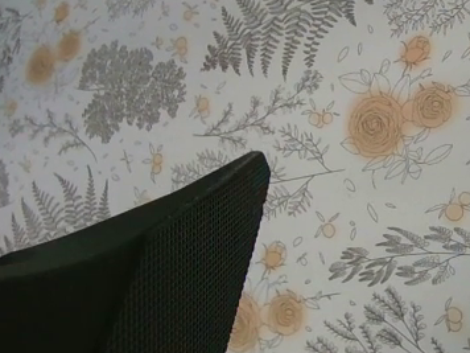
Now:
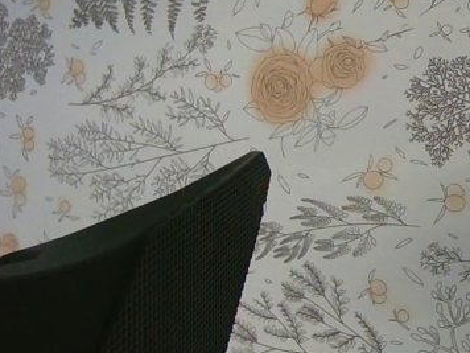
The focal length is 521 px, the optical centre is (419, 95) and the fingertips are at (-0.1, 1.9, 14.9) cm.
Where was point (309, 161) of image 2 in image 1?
[396, 193]
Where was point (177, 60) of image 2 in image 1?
[287, 99]
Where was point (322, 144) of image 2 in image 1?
[409, 177]
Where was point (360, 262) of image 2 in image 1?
[438, 289]
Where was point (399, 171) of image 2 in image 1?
out of view
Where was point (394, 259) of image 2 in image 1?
out of view
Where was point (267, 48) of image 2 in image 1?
[365, 90]
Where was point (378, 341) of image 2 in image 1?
out of view
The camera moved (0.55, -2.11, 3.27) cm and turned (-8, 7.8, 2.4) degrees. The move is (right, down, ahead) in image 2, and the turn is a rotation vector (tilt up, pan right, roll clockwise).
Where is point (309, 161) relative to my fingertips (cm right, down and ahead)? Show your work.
In image 1: (396, 193)
Lens distortion: small
Corrected for the turn = (396, 193) rotated by (8, -7.8, -2.4) degrees = (328, 122)
Shift in y = 122 - 161 = -39 px
Pixels from centre = 122 - 95 = 27 px
Depth = (focal length × move down - pixels from centre × move ahead) / shift = (521 × (-2.11) - 27 × 3.27) / (-39) = (-1099.31 - 88.29) / (-39) = -1187.6 / (-39) = 30.5 cm
Right of the camera = (x - centre x) × depth / focal length = (309 - 419) × 30.5 / 521 = -6.4 cm
Down from the camera = (y - centre y) × depth / focal length = (161 - 95) × 30.5 / 521 = 3.9 cm
Offset = (right, down, depth) - fingertips = (-6.4, 3.9, 30.5) - (-0.1, 1.9, 14.9) = (-6.3, 2.0, 15.6) cm
Between the fingers? no
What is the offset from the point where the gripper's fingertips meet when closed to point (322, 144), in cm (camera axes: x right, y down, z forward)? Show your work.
In image 1: (409, 177)
Lens distortion: small
Corrected for the turn = (409, 177) rotated by (8, -7.8, -2.4) degrees = (340, 106)
Shift in y = 106 - 144 = -38 px
Pixels from centre = 106 - 95 = 11 px
Depth = (focal length × move down - pixels from centre × move ahead) / shift = (521 × (-2.11) - 11 × 3.27) / (-38) = (-1099.31 - 35.97) / (-38) = -1135.28 / (-38) = 29.9 cm
Right of the camera = (x - centre x) × depth / focal length = (322 - 419) × 29.9 / 521 = -5.6 cm
Down from the camera = (y - centre y) × depth / focal length = (144 - 95) × 29.9 / 521 = 2.8 cm
Offset = (right, down, depth) - fingertips = (-5.6, 2.8, 29.9) - (-0.1, 1.9, 14.9) = (-5.5, 0.9, 15.0) cm
Between the fingers? no
